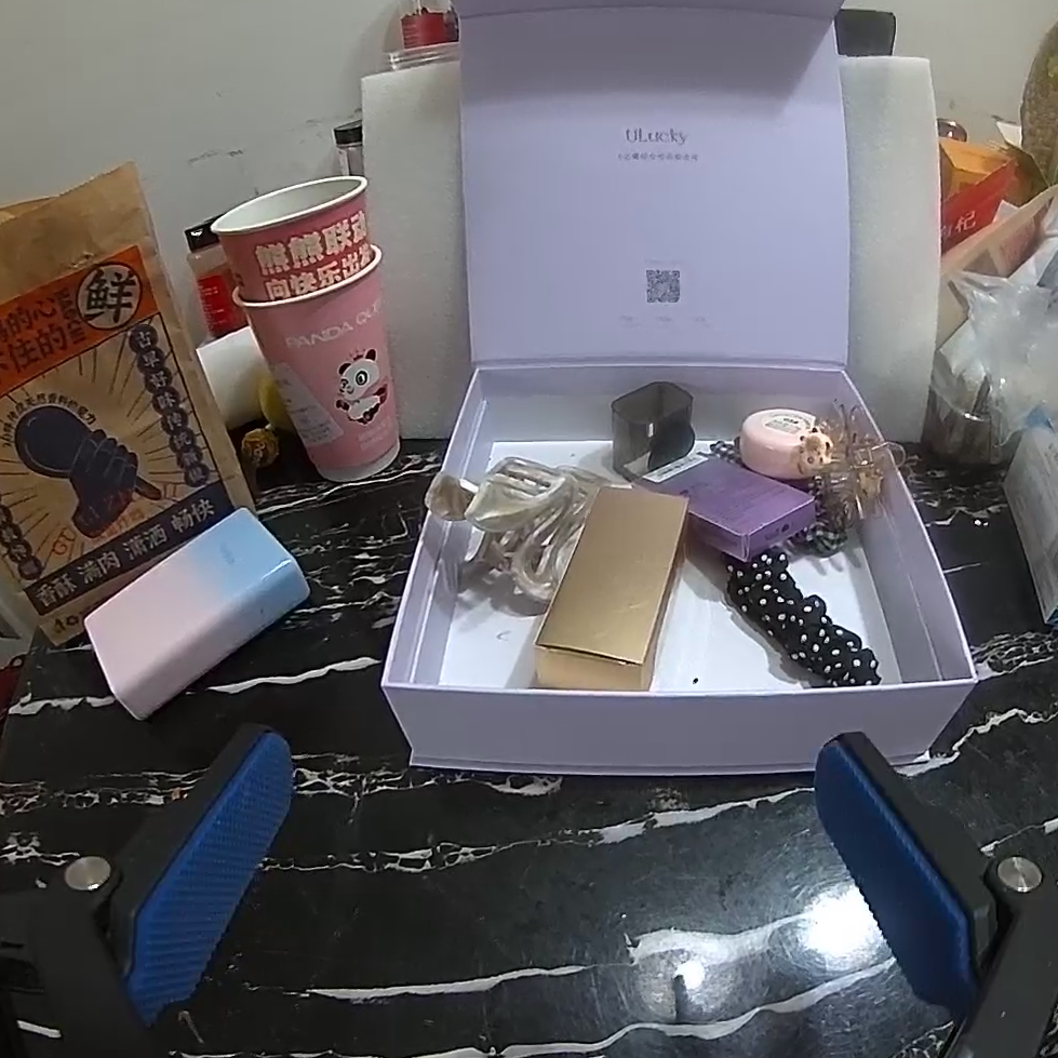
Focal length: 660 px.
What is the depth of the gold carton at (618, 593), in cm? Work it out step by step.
Actual size ≈ 4.5 cm
Edges: (562, 579), (667, 606)
Apparent size = √((667 − 562)² + (606 − 579)²) = 108 px
Distance = focal length × actual size ÷ apparent size = 660 × 4.5 ÷ 108 = 27.5 cm
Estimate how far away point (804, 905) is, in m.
0.21
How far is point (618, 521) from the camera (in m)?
0.30
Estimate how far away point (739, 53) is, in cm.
29.3
